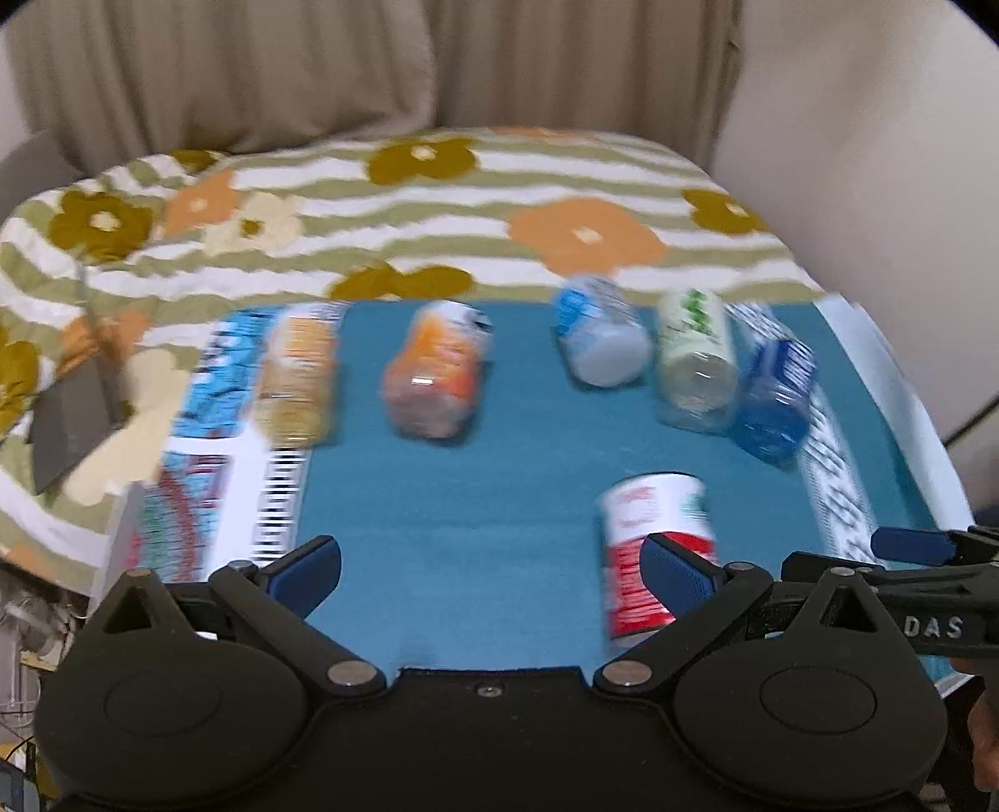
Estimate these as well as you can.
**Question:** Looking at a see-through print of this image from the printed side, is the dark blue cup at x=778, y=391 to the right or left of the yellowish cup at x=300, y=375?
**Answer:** right

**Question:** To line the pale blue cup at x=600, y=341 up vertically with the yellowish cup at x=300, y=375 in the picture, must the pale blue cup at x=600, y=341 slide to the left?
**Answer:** yes

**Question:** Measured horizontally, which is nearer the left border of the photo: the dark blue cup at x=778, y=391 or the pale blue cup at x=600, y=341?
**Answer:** the pale blue cup

